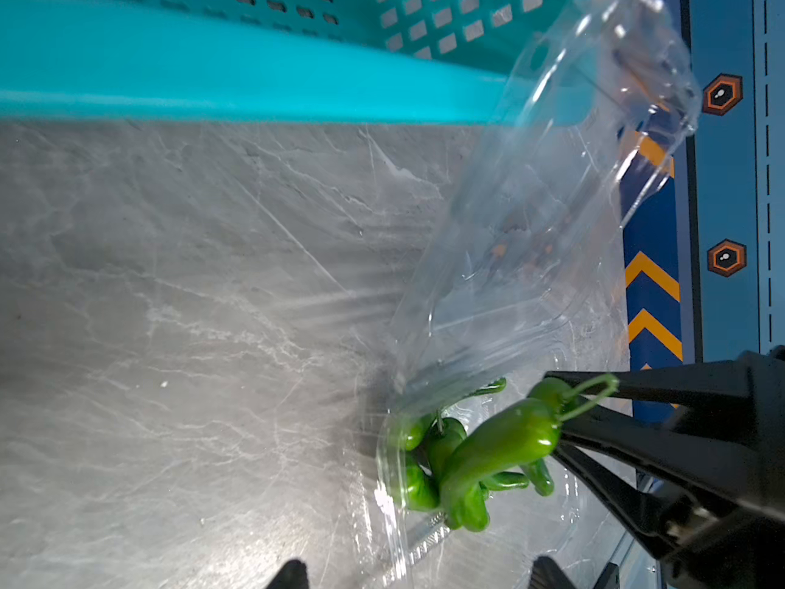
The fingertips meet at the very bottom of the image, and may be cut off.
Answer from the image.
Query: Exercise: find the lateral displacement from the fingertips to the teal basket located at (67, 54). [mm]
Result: 44 millimeters to the left
